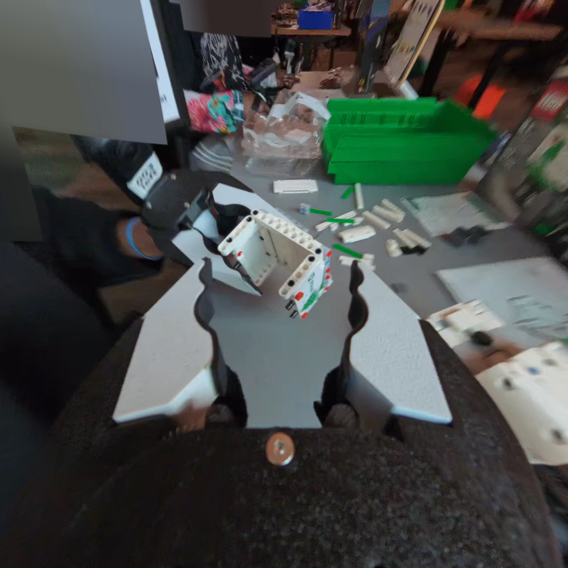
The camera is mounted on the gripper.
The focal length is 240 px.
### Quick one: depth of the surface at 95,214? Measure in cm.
37.1 cm, roughly.

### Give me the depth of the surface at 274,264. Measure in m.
The depth is 0.269 m.

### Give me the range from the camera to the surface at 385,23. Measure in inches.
I'd say 39.4 in.

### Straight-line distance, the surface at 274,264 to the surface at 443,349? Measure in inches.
Roughly 8.1 in.

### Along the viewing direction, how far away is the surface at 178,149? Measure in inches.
Maybe 36.7 in.

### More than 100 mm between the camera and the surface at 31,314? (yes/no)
yes

